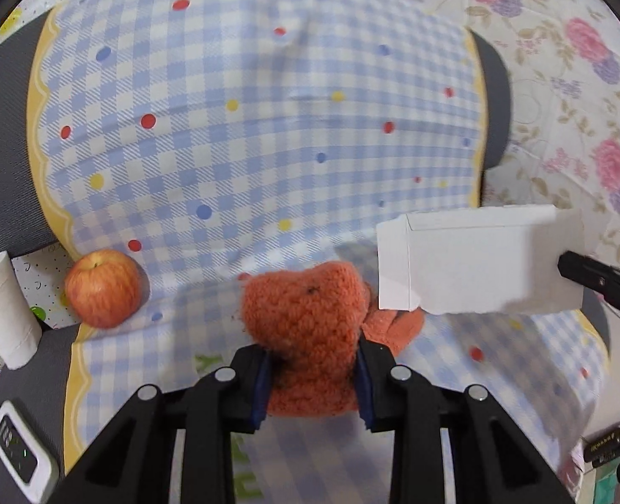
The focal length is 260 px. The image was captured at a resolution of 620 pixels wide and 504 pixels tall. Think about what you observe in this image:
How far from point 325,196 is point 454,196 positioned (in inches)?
8.78

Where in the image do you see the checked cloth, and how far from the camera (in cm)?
(228, 168), 21.3 cm

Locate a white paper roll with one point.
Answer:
(4, 307)

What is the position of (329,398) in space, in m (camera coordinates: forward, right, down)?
(0.090, 0.007, 0.057)

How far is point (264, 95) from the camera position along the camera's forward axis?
0.644 feet

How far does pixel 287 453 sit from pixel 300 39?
1.067ft

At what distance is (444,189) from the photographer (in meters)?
0.346

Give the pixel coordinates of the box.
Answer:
(478, 261)

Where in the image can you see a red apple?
[101,288]

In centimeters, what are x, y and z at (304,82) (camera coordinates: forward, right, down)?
(21.0, -0.5, -16.1)

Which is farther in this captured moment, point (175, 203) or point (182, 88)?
point (175, 203)

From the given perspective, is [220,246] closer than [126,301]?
No

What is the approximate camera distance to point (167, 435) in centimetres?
5.7

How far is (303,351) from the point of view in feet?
0.283

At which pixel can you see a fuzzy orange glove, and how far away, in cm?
[304,312], 8.9 cm

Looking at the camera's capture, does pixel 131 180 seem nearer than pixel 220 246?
Yes

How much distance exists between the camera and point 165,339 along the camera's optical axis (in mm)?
185

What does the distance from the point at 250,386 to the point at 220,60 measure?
0.734 ft

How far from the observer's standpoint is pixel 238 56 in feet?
0.541

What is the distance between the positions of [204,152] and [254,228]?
0.094 metres

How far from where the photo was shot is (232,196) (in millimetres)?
229

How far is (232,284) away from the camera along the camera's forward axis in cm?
24.9
